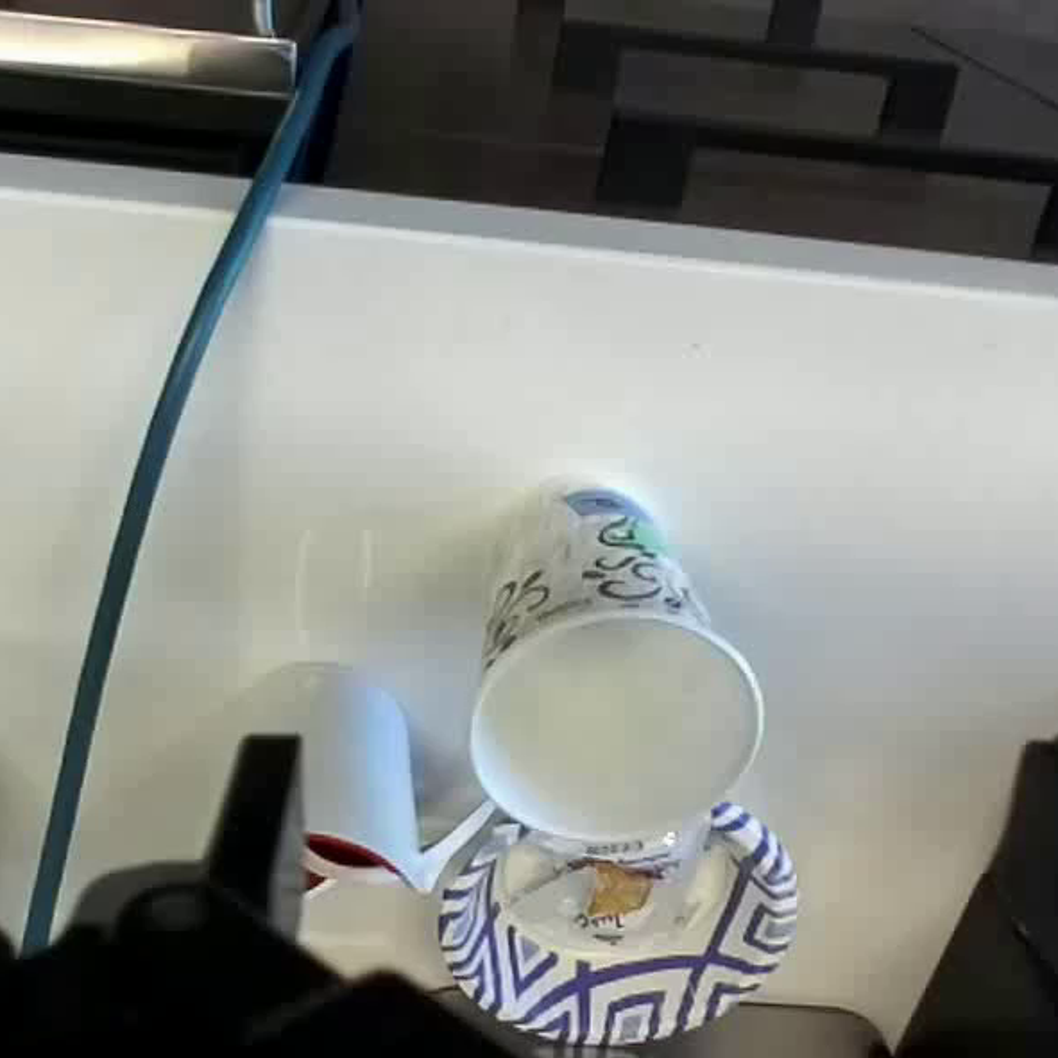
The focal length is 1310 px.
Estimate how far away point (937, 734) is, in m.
0.529
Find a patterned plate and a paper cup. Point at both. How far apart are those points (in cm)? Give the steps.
Patterned plate: at (605, 999), depth ≈ 57.6 cm
Paper cup: at (614, 731), depth ≈ 39.4 cm
Difference across the image ≈ 13.2 cm
Depth difference = 57.6 − 39.4 = 18.2 cm
Total distance = √(difference across the image² + depth difference²) = √(13.2² + 18.2²) = 22.5 cm
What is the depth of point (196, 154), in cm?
45.0
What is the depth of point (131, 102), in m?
0.439
